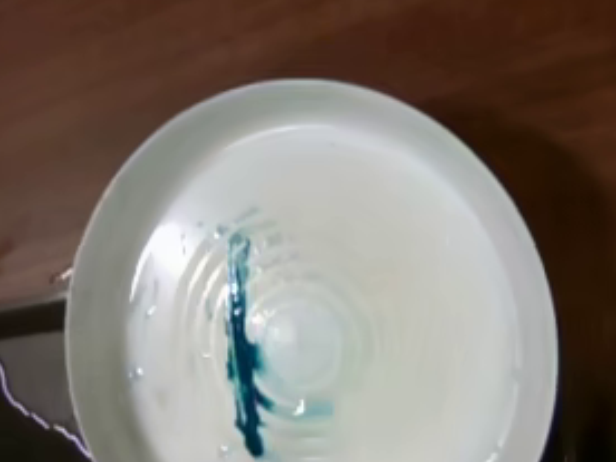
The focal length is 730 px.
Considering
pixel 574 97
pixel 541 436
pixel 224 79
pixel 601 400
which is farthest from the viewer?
pixel 224 79

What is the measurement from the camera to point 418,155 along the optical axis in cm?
23.7

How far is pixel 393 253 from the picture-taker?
25.1cm

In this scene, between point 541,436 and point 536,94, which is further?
point 536,94

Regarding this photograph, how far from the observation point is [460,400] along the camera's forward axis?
9.42 inches

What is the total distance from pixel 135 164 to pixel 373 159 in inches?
3.47

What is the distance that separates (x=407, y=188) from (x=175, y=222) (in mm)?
90

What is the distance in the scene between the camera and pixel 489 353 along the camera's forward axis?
0.234 metres

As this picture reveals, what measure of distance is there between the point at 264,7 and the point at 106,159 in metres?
0.100

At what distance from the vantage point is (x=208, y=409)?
0.908 feet

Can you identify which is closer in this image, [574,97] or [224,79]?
[574,97]

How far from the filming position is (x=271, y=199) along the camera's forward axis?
0.876ft

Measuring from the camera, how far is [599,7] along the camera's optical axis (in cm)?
26.2

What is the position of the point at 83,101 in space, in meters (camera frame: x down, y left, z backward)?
(-0.061, 0.107, -0.353)

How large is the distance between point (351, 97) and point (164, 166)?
0.075 meters

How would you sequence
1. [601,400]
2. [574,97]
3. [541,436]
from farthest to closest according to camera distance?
[574,97] > [601,400] > [541,436]

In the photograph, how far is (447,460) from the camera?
0.781ft

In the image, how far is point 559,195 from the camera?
25.5 centimetres

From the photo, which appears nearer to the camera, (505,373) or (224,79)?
(505,373)

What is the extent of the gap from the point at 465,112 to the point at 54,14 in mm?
218

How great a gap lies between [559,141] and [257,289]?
121 mm

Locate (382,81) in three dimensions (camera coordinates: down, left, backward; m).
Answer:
(-0.059, -0.030, -0.292)

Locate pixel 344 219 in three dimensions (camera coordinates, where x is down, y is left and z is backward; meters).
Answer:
(-0.003, -0.013, -0.258)
